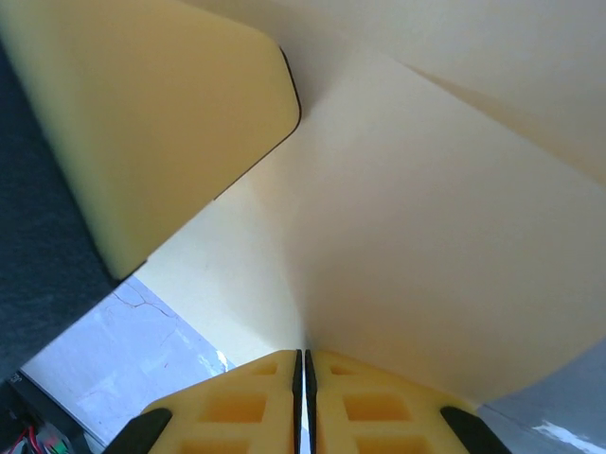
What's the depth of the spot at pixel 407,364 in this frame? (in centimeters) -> 8 centimeters
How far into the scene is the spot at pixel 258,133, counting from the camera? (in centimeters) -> 6 centimeters
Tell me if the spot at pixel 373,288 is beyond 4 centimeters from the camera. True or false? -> true
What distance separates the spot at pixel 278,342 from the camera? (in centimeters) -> 10 centimeters
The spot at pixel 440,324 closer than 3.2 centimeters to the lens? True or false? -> false
